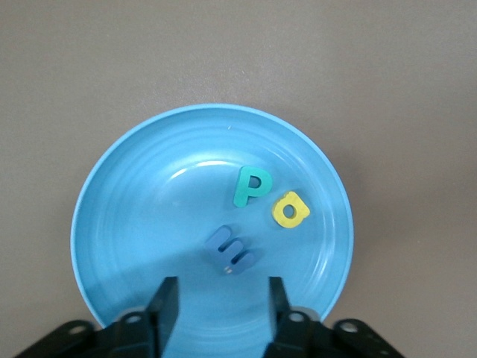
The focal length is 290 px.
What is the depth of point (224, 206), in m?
0.219
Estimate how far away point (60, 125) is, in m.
0.207
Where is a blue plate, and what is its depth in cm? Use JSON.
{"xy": [156, 195], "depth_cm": 21.2}
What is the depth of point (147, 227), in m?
0.214
